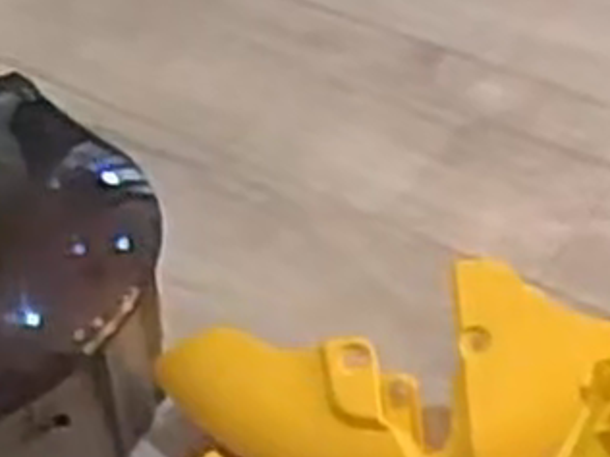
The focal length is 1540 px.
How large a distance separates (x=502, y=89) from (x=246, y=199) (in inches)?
9.16

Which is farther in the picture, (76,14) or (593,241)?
(76,14)

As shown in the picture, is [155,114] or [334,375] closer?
[334,375]

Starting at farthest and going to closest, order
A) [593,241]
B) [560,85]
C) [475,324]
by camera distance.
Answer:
[560,85] > [593,241] > [475,324]

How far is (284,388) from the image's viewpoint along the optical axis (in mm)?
930

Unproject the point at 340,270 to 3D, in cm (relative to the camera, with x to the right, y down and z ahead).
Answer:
(2.7, 3.1, 114.3)

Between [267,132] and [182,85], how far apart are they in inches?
3.63

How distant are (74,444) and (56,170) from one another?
0.188m

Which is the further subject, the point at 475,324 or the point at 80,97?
the point at 80,97

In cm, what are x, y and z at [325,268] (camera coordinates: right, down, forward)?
(1.5, 3.0, 114.3)

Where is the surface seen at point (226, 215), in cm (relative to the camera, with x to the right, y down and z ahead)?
(-6.0, -1.0, 118.1)

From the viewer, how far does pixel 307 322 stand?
1.105 meters

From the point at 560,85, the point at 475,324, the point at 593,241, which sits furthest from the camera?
the point at 560,85

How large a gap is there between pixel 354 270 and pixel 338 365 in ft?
0.709

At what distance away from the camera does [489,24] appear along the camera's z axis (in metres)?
1.316

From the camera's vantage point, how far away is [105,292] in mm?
1016

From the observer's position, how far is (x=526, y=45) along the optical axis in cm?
129.2

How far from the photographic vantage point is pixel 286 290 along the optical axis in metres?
1.125

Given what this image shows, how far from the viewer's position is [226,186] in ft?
3.973

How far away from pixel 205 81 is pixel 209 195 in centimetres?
13.5

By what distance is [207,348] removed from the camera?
948mm

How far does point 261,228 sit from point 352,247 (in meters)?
0.072

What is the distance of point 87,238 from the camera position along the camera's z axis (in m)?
1.022
